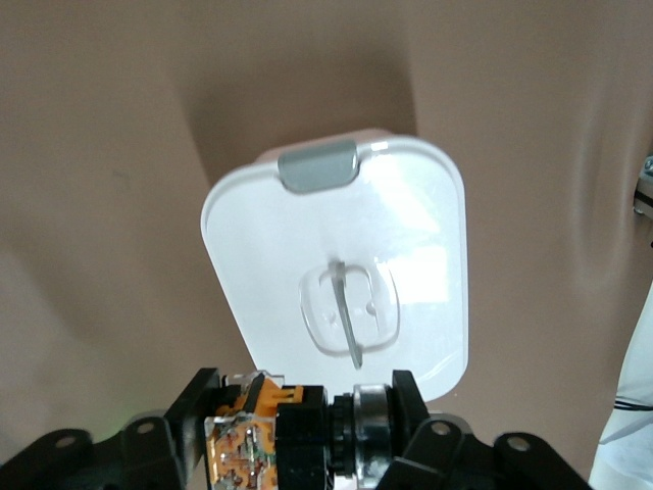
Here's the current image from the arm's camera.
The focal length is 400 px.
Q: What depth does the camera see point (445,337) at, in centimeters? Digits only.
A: 42.3
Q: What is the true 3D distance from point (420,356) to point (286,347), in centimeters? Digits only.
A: 14.9
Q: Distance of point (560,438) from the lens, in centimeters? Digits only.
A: 78.2
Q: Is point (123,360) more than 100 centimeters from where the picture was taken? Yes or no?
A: No.
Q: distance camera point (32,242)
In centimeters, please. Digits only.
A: 52.5
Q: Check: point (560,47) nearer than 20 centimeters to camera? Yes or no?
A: No.
